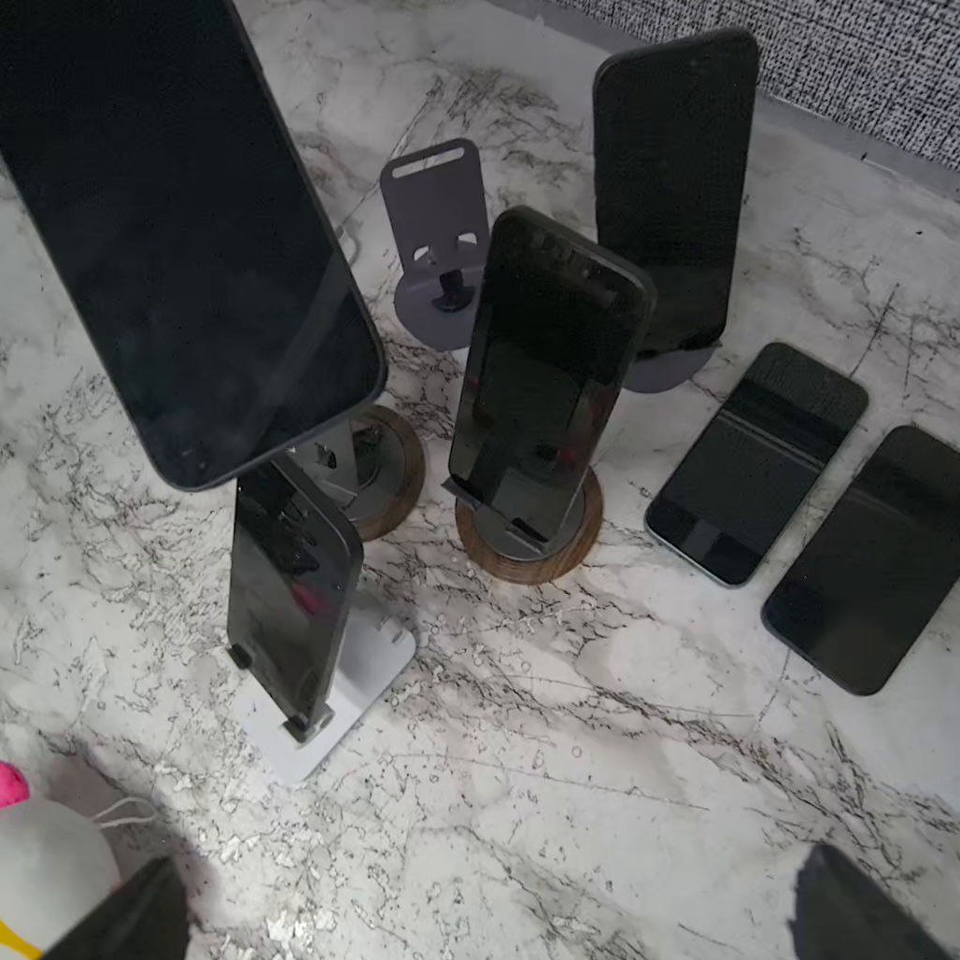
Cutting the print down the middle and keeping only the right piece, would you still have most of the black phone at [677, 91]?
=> Yes
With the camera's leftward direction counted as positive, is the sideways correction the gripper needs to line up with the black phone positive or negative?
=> Negative
